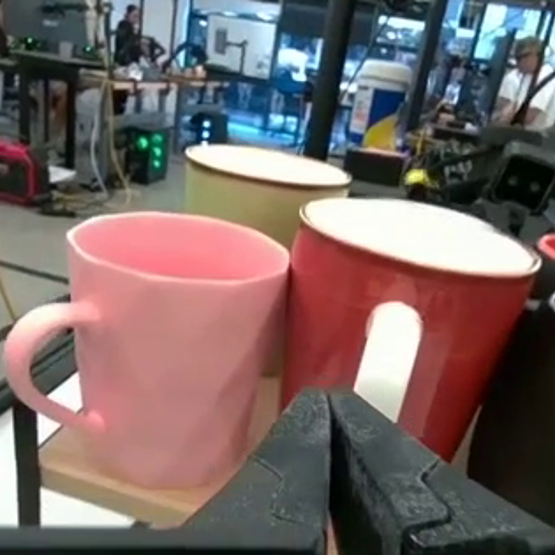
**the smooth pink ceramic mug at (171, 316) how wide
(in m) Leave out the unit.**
0.090

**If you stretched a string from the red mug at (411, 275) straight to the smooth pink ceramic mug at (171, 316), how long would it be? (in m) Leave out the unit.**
0.085

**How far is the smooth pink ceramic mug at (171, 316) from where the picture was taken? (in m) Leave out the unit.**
0.206

